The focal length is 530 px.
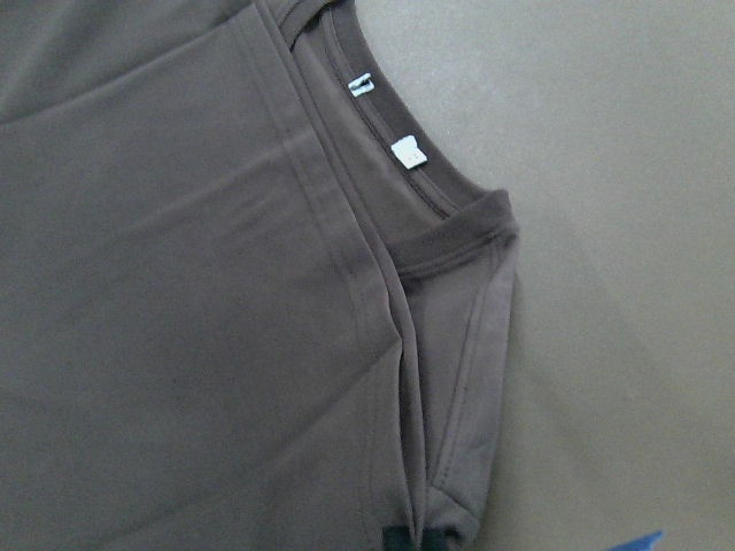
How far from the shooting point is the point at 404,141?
0.297 meters

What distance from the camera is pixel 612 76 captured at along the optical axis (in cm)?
29.1

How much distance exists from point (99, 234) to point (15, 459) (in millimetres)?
134

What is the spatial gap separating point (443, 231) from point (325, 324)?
0.078 metres

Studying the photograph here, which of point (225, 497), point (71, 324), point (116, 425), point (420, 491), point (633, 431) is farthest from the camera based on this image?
point (71, 324)

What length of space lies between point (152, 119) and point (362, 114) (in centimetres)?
13.7

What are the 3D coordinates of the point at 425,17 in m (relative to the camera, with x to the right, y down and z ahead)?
(0.034, -0.156, 0.323)

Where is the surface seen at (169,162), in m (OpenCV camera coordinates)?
(-0.123, -0.069, 0.327)

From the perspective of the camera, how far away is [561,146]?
0.284 m

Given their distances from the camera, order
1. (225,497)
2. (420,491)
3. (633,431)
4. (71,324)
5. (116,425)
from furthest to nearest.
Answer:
1. (71,324)
2. (116,425)
3. (225,497)
4. (633,431)
5. (420,491)

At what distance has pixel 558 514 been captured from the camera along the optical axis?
236 mm

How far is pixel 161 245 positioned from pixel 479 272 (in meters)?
0.185

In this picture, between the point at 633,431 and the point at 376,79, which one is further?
the point at 376,79

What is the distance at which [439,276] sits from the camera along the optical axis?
27.4 centimetres

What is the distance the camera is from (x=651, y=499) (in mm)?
232

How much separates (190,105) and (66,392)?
0.187m

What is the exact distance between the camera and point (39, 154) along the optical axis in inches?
13.55

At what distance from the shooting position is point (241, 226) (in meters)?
0.305

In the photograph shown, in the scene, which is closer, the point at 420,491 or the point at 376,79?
the point at 420,491

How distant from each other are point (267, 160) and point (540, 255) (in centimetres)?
16.3

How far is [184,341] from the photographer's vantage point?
0.295m

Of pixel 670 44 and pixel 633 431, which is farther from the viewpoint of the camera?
pixel 670 44

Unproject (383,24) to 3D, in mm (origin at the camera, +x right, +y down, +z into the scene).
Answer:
(9, -153, 326)
